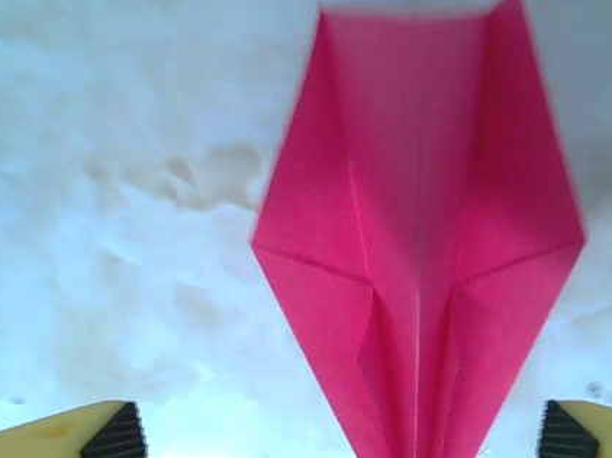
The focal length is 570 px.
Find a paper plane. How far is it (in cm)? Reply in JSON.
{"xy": [418, 239], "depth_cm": 19.6}
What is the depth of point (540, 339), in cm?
20.1
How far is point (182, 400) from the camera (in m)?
0.225
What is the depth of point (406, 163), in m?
0.200
